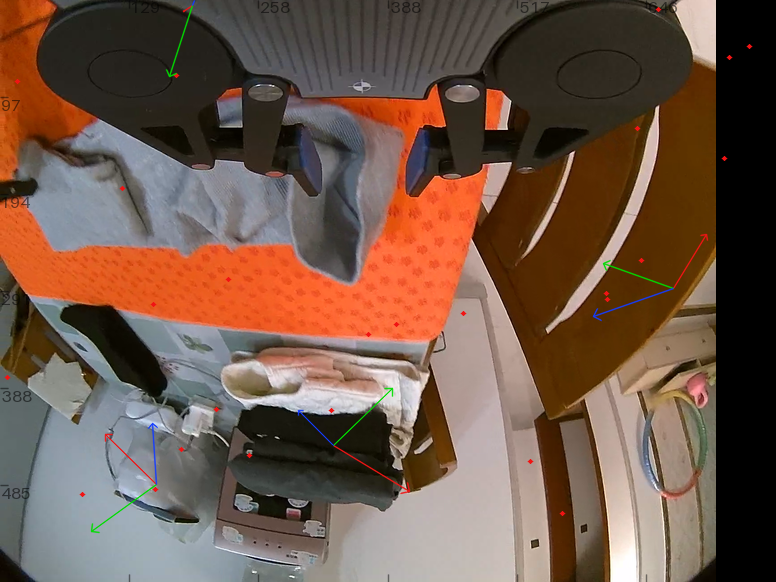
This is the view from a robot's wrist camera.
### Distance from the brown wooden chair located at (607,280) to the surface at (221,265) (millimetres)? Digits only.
416

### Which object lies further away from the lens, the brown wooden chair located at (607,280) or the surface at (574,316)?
surface at (574,316)

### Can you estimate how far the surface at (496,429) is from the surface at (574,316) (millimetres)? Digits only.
827

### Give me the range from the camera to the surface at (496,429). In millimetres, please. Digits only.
978

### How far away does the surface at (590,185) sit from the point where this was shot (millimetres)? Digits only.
296

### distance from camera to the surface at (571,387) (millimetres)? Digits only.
319

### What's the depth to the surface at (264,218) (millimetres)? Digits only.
261

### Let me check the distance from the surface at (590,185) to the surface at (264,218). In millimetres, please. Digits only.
332

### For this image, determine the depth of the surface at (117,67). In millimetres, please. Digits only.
42

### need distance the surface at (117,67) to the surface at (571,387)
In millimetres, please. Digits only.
438

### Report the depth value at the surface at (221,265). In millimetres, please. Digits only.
342

